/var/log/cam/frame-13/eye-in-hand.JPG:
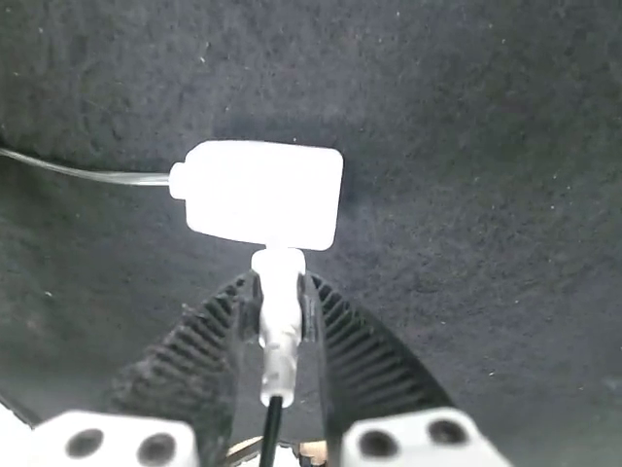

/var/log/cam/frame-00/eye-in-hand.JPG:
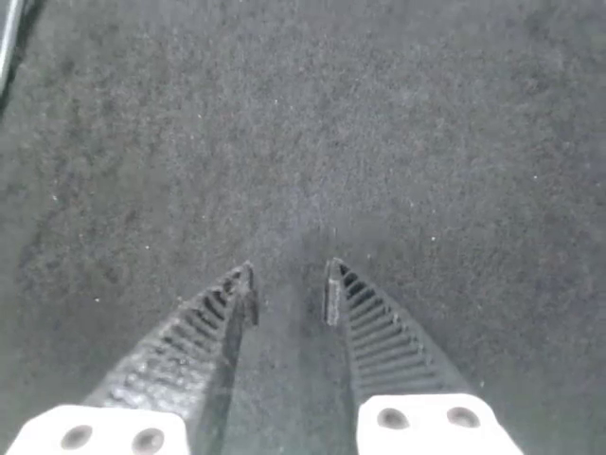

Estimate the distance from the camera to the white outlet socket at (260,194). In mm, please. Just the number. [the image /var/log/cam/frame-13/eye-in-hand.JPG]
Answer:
138
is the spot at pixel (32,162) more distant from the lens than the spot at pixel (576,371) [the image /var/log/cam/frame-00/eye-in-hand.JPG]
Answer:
yes
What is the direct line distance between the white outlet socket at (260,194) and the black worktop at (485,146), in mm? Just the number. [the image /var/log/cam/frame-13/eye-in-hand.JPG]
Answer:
76
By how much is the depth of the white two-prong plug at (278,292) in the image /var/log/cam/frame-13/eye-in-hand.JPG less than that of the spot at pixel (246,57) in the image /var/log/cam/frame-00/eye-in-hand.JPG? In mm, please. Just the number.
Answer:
22
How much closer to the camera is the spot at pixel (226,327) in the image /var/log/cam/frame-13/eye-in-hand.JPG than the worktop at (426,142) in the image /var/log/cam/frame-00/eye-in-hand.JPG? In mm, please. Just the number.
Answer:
34
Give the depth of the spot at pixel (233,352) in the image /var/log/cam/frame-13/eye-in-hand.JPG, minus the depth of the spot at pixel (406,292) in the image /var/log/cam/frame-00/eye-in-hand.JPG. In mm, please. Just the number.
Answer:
-36
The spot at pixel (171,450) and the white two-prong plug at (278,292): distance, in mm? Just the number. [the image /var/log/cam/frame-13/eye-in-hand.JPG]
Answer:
57
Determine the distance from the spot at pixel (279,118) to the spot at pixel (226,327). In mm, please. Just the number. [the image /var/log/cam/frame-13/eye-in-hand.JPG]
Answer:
72
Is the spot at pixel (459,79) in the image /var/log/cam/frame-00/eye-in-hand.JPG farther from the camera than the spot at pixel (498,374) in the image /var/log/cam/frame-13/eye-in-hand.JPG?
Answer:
no
